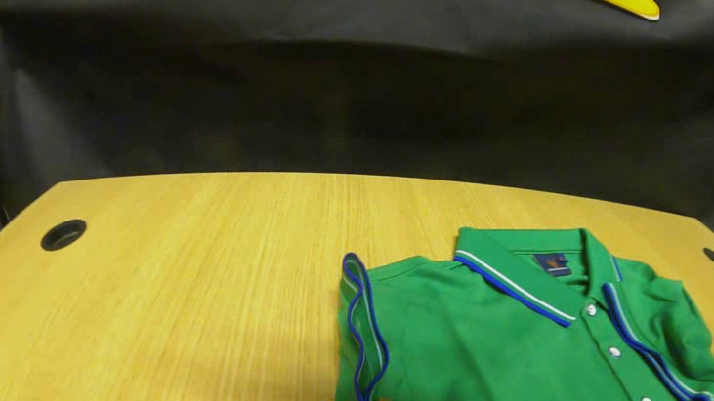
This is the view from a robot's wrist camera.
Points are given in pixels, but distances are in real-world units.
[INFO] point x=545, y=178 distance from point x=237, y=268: 0.39 m
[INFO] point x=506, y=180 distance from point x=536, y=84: 0.15 m
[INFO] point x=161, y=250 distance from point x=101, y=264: 0.05 m
